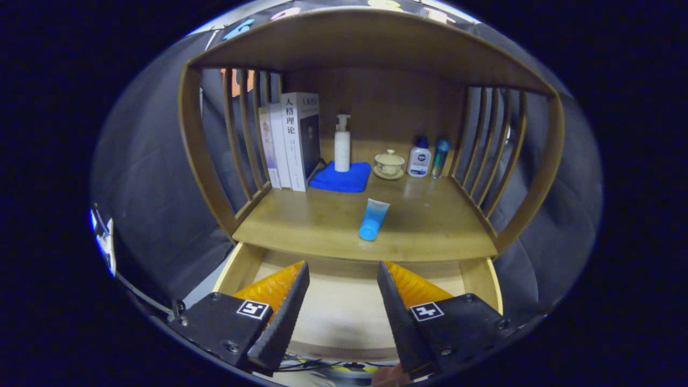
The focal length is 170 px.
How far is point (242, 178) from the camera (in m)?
0.304
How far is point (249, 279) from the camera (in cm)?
28.2
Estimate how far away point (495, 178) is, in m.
0.273
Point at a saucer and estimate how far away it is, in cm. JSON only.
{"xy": [385, 177], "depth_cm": 46.2}
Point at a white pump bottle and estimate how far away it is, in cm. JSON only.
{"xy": [342, 144], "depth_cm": 45.1}
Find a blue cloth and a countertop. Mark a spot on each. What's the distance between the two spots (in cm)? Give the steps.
Blue cloth: pixel (341, 178), depth ≈ 44.3 cm
Countertop: pixel (430, 226), depth ≈ 30.9 cm
Offset in the image plane ≈ 21.5 cm
Depth offset = 44.3 - 30.9 = 13.4 cm
Distance = sqrt(offset in the image plane^2 + depth offset^2) = sqrt(21.5^2 + 13.4^2) = 25.3 cm
